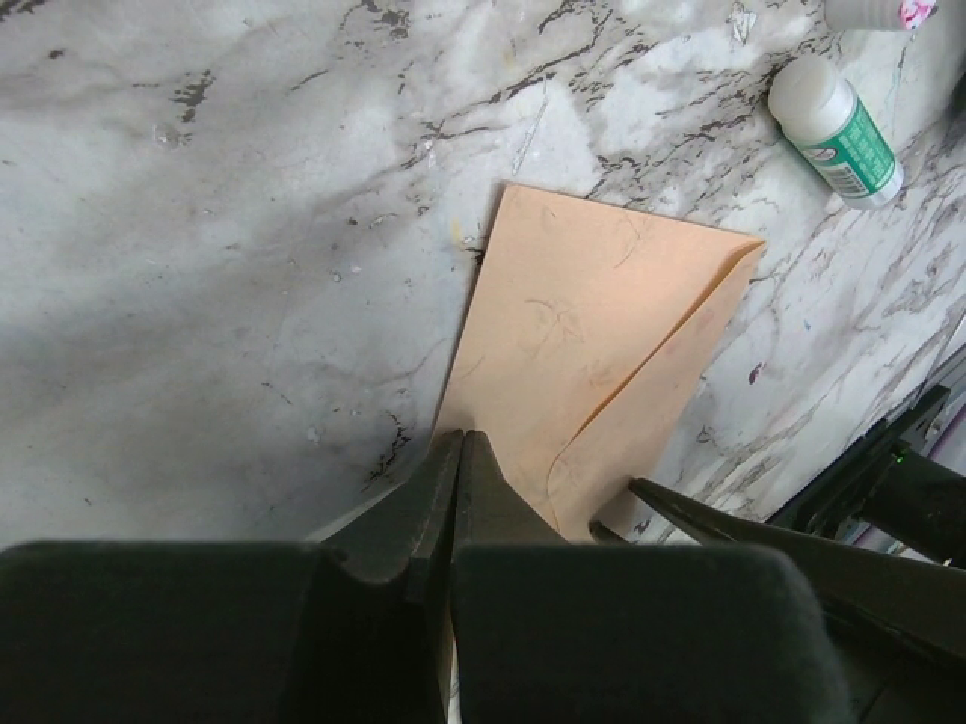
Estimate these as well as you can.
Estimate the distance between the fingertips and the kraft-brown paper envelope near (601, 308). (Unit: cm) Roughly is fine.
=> 5 centimeters.
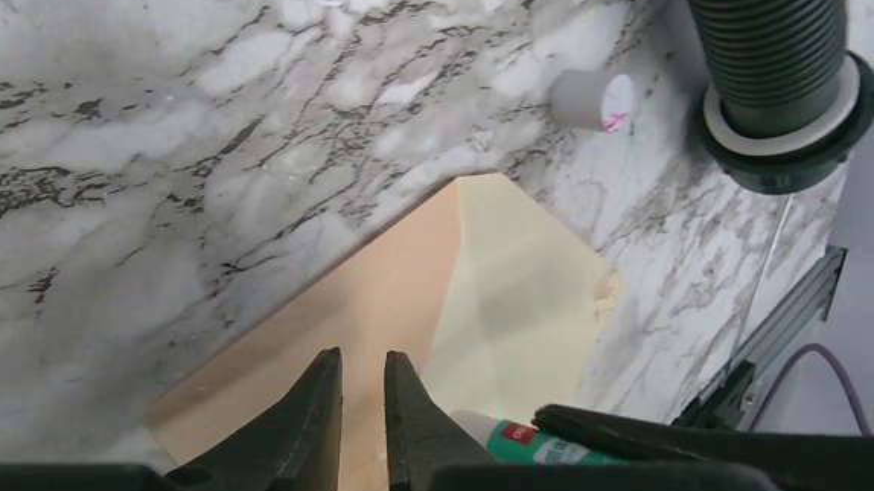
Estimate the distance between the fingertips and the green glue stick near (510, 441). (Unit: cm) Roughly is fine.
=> 5 centimeters.
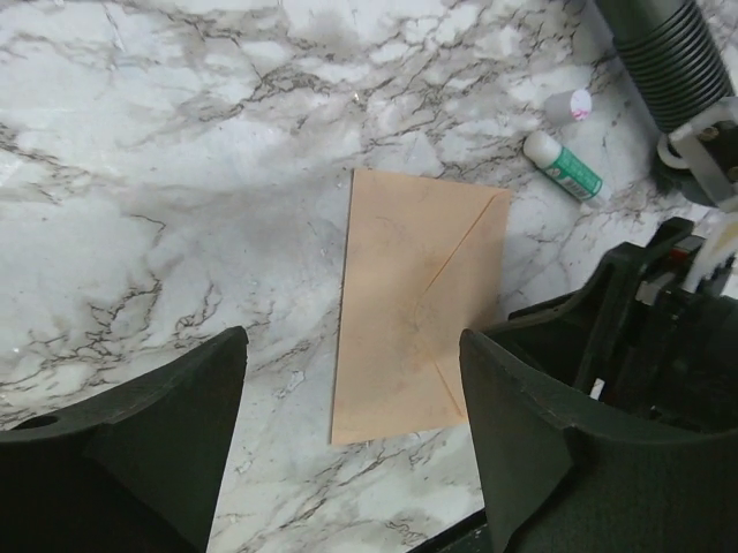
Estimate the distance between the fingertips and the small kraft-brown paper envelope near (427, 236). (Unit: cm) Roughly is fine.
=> 14 centimeters.
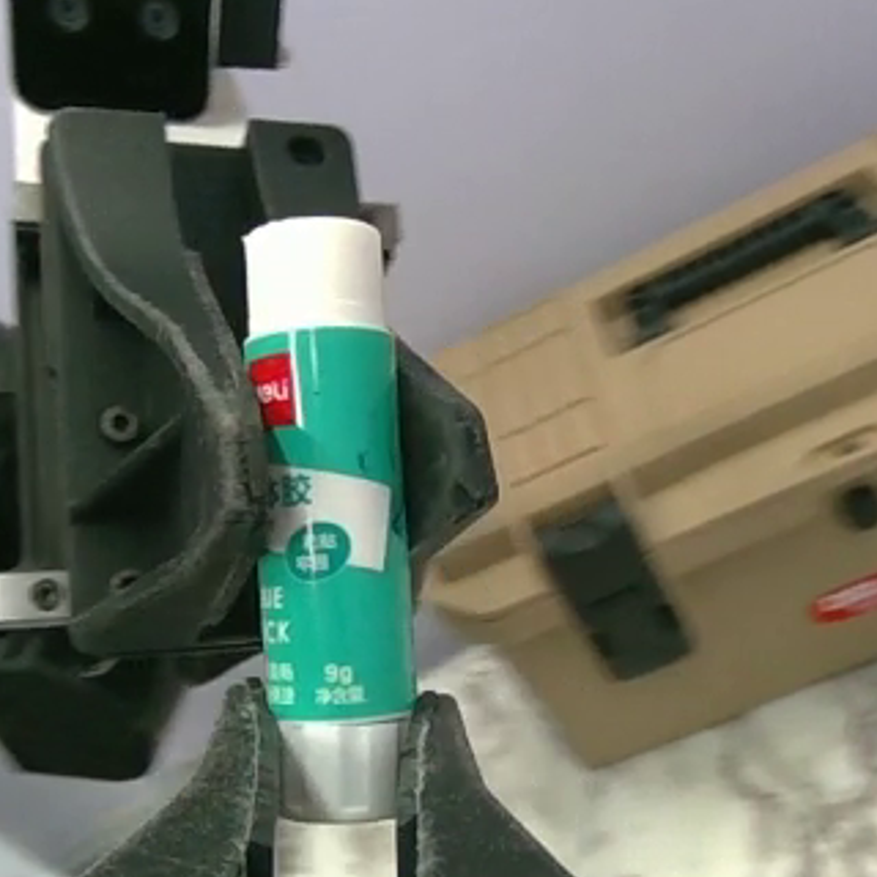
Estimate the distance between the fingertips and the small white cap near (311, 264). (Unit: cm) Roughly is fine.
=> 6 centimeters.
